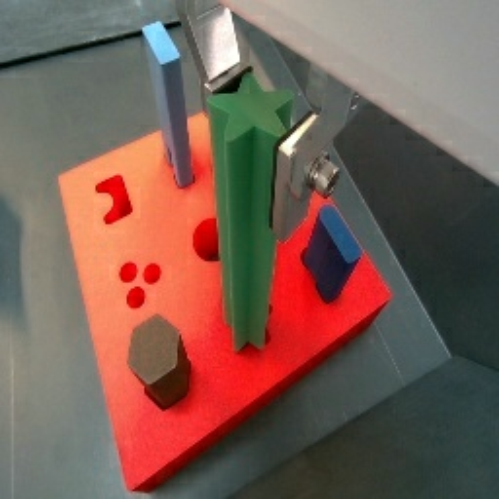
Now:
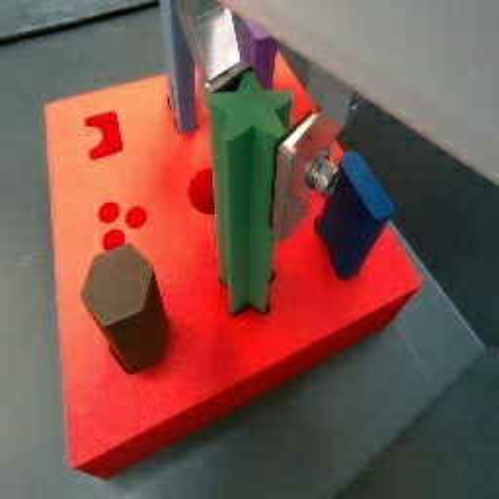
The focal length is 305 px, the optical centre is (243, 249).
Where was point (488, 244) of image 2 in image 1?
[457, 270]
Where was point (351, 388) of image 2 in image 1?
[332, 373]
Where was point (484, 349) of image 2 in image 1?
[449, 356]
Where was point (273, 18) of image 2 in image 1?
on the gripper
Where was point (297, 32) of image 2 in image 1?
on the gripper
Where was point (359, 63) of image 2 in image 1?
on the gripper
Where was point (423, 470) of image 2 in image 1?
[376, 440]
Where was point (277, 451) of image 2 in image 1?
[267, 411]
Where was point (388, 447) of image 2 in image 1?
[355, 422]
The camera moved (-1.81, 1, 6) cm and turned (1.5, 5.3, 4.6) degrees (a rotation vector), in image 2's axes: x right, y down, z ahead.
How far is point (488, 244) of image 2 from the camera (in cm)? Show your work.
Match in image 1: (457, 270)
Lens distortion: small
Without the rotation = (457, 270) rotated by (-1.5, -5.3, -4.6) degrees = (419, 261)
Parallax in x = 419 − 488 = -69 px
Pixels from centre = 419 − 243 = 176 px
Depth = (focal length × move right − pixels from centre × move ahead) / parallax = (305 × (-1.81) − 176 × 6) / (-69) = (-552.05 − 1056) / (-69) = -1608.05 / (-69) = 23.3 cm
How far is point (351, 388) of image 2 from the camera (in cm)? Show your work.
Match in image 1: (332, 373)
Lens distortion: small, but non-square pixels can throw off triangulation
Estimated depth ≈ 22.7 cm
